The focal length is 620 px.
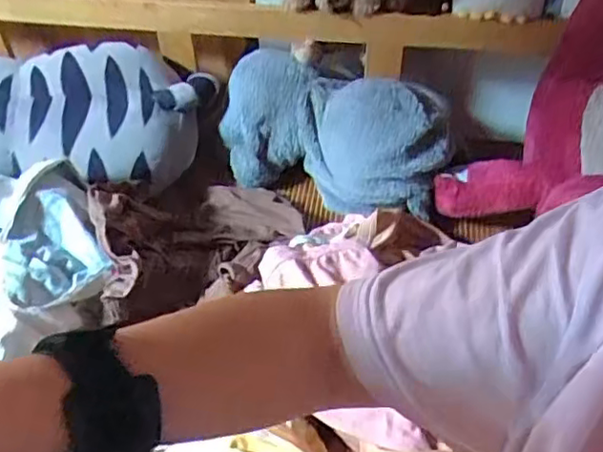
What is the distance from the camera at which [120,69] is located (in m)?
1.015

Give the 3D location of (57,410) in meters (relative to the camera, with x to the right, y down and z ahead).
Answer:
(-0.093, 0.071, 0.238)

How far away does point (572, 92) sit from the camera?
85.8 centimetres

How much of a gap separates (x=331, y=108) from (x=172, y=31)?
0.299 metres

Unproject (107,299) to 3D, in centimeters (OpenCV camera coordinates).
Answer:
(-23.4, 8.9, 74.8)

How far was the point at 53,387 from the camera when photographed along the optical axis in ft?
0.782

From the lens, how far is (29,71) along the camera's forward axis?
994 mm

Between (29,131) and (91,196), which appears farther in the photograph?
(29,131)

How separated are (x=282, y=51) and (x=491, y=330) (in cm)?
86.6

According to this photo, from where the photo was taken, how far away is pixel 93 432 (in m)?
0.254

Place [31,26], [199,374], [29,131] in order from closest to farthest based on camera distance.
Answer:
[199,374], [29,131], [31,26]

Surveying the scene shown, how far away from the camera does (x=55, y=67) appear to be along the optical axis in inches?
39.55

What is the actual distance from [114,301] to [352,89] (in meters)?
0.513

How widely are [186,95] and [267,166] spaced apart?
7.03 inches

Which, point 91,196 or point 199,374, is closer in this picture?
point 199,374

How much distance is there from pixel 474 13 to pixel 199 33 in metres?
0.478

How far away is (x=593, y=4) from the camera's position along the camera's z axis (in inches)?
32.18

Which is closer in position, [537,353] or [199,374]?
[537,353]

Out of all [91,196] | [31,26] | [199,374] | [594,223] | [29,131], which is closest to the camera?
[594,223]

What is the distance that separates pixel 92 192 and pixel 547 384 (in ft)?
2.288

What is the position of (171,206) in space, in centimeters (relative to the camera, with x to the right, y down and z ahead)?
(-22.2, -3.3, 105.8)

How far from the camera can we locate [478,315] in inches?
10.97

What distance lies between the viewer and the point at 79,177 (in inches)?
35.32
